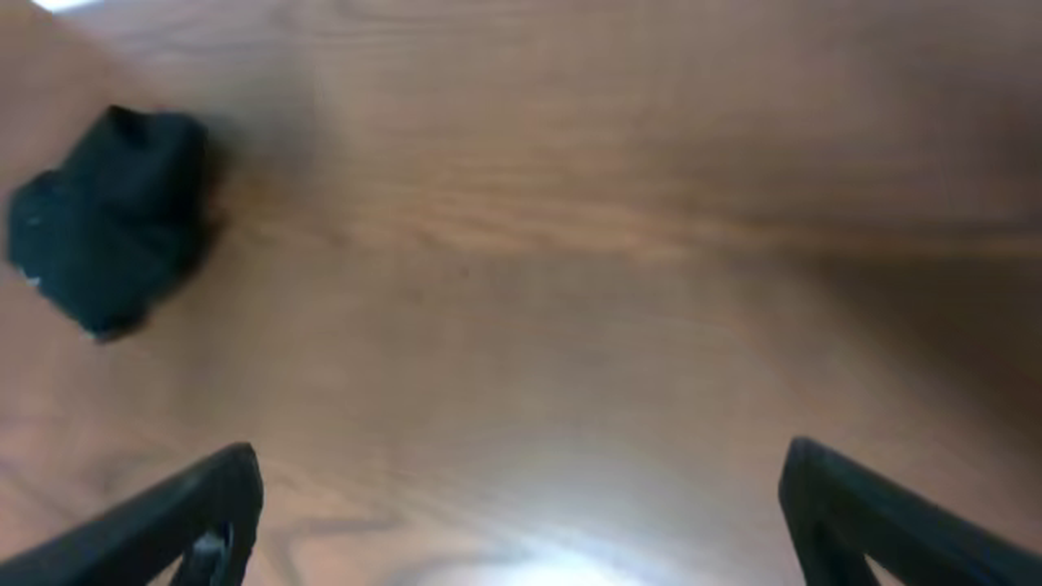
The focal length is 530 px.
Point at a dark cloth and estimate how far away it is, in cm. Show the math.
Position in the image: (106, 225)
Opposite edges: (41, 292), (206, 133)
Apparent size = sqrt((206 - 41)^2 + (292 - 133)^2) = 229 px
Actual size: about 18.9 cm
Distance from the camera = focal length * actual size / apparent size = 530 * 18.9 / 229 = 43.7 cm
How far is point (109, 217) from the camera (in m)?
0.43
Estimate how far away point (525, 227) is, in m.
0.35
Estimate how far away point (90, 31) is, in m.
0.66
